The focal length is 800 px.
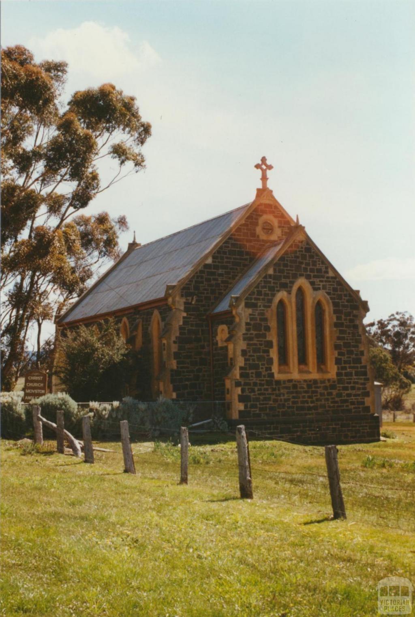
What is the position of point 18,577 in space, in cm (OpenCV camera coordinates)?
(-207, 295, 872)

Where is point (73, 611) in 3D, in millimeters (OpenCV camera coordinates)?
(-1302, 2943, 7719)

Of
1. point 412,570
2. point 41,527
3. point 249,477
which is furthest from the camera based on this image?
point 249,477

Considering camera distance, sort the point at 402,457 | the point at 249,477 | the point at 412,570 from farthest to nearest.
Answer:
the point at 402,457 > the point at 249,477 > the point at 412,570

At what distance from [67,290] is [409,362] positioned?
121 feet

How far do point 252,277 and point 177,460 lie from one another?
10.3 meters

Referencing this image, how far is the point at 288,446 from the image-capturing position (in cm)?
2419

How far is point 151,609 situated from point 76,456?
13.5m

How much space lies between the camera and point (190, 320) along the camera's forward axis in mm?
29797

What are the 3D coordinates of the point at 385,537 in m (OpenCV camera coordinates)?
(2.38, 3.07, 10.67)

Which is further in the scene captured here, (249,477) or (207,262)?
(207,262)

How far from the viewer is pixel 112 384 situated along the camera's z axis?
99.3ft

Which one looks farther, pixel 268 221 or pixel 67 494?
pixel 268 221

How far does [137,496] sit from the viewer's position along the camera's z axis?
1416 centimetres

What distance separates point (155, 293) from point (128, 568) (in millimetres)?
23059

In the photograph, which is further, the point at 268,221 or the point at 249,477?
the point at 268,221

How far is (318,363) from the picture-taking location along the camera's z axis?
29797 millimetres

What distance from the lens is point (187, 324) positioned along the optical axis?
29.7 metres

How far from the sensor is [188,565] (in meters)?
9.27

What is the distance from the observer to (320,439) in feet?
94.5

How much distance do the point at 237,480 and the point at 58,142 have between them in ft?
91.4

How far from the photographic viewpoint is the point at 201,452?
21.5 m

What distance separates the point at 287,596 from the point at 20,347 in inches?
1608
